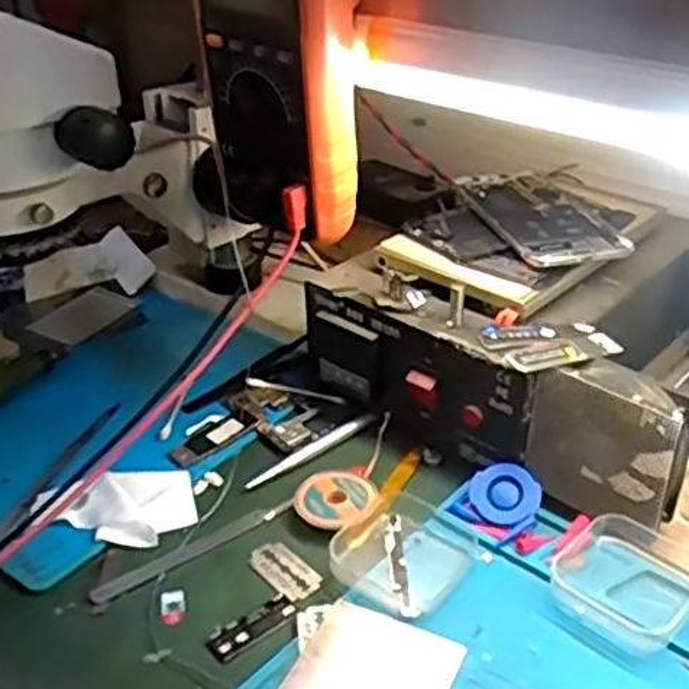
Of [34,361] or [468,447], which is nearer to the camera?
[468,447]

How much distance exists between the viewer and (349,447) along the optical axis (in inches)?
20.84

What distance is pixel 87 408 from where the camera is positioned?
56.7 centimetres

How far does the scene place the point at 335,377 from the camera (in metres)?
0.543

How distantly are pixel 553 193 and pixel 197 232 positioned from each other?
0.247 metres

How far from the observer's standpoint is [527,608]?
419 millimetres

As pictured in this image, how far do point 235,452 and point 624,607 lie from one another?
9.50 inches

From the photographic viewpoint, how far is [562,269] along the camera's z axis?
496 millimetres

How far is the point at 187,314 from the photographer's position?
66.7 centimetres

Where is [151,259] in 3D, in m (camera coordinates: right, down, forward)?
(-0.160, -0.071, 0.720)

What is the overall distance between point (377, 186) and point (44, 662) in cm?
48.7

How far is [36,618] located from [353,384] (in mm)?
217

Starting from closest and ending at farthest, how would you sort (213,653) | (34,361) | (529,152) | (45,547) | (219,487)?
1. (213,653)
2. (45,547)
3. (219,487)
4. (34,361)
5. (529,152)

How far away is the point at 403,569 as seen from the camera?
44.4cm

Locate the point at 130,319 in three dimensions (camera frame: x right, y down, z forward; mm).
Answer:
(-163, -20, 668)

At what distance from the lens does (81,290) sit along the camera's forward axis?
700mm

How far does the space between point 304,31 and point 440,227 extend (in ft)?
0.585

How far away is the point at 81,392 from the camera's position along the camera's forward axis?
57.9 cm

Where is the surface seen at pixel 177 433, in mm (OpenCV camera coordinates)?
(-104, 55, 546)

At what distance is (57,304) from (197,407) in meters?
0.198

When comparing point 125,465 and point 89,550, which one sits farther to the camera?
point 125,465

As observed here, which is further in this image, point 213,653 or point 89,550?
point 89,550

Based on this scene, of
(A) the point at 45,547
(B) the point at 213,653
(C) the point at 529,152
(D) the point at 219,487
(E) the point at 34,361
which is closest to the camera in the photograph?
(B) the point at 213,653
